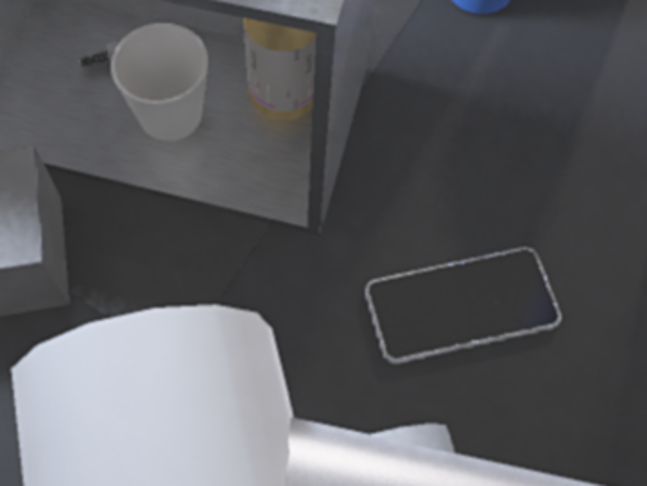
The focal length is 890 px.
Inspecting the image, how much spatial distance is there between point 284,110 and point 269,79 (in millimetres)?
45

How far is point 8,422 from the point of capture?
0.674 meters

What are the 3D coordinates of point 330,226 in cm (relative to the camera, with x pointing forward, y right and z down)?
(75.2, 0.6, -1.4)

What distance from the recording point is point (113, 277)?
2.379ft

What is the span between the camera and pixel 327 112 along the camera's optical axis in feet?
1.876

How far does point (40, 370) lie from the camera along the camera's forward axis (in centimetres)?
24.1

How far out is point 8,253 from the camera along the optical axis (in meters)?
0.632

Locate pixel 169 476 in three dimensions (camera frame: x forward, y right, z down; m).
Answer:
(0.223, -0.039, 0.058)

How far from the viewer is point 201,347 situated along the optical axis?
0.242 m

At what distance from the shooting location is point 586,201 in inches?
30.34

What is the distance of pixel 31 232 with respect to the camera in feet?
2.099

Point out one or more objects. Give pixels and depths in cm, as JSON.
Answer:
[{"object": "cup", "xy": [160, 76], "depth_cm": 76.9}, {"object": "phone", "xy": [461, 305], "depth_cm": 71.9}]
